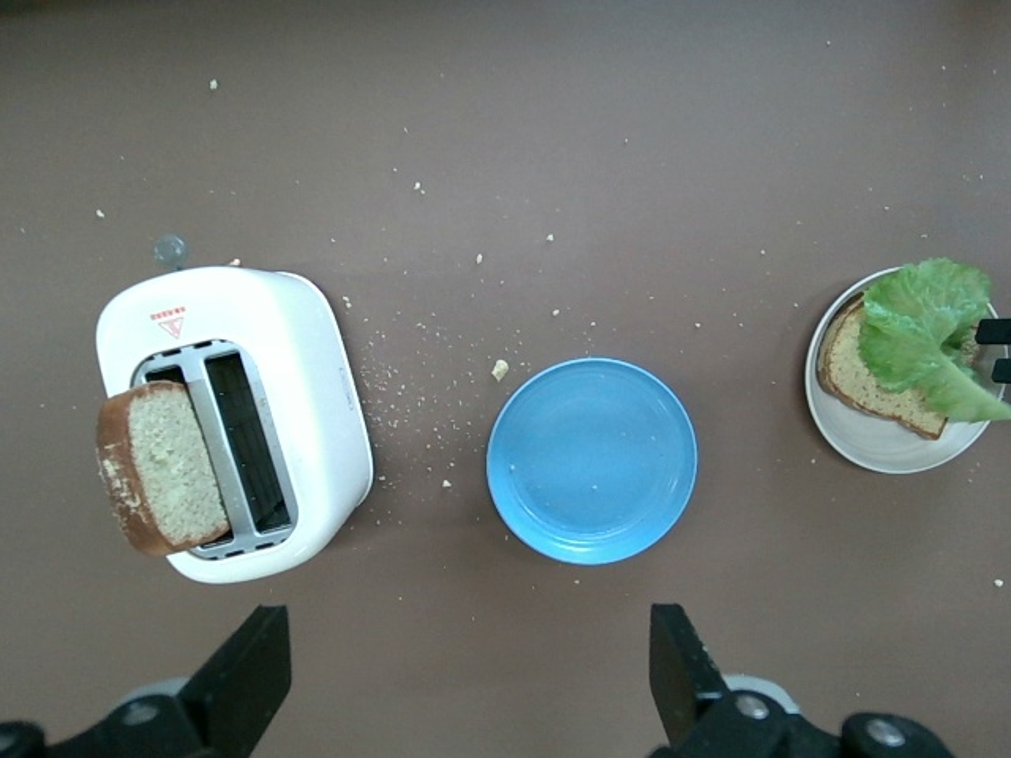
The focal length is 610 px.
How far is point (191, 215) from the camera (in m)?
0.55
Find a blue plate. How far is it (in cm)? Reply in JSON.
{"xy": [591, 449], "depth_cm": 58.8}
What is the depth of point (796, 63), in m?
0.56
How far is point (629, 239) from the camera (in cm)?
57.2
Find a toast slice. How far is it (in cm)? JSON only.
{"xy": [155, 469], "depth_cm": 35.8}
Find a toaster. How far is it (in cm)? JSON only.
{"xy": [250, 338], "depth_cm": 41.1}
